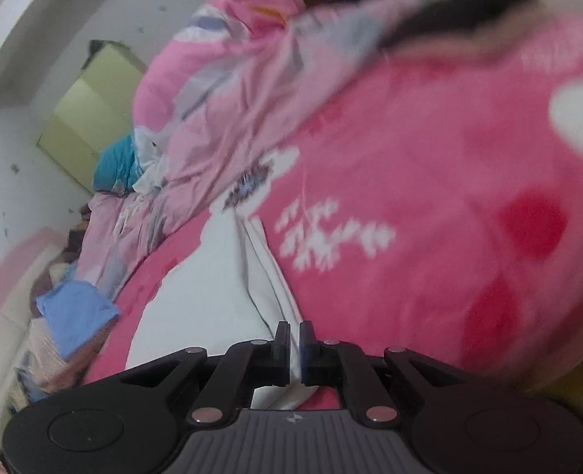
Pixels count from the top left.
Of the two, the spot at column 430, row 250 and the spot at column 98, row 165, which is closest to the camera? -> spot at column 430, row 250
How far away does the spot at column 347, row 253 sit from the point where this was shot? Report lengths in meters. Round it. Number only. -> 0.23
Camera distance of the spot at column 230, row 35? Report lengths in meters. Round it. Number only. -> 0.77
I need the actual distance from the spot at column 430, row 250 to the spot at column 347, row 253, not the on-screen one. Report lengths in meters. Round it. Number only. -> 0.07
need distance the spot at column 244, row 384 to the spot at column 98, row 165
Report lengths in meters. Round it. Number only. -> 1.34
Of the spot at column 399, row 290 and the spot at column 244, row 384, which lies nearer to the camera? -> spot at column 244, row 384
